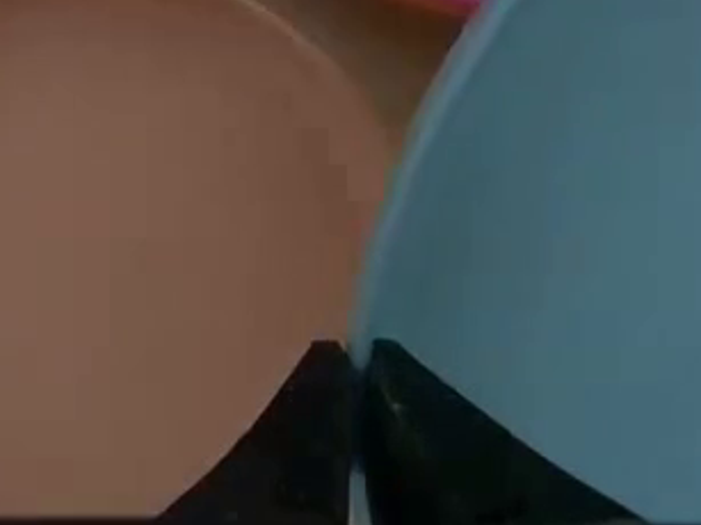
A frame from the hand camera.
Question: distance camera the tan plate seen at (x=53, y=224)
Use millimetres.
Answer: Roughly 212 mm from the viewpoint.

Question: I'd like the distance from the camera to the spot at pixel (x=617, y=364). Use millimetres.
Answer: Looks like 119 mm.

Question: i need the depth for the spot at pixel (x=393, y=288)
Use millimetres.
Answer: Its depth is about 105 mm.

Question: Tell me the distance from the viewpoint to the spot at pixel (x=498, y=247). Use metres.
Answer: The depth is 0.110 m.

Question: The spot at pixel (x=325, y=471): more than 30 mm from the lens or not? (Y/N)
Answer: Y

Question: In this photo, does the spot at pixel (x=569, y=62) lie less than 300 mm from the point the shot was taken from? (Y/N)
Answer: Y

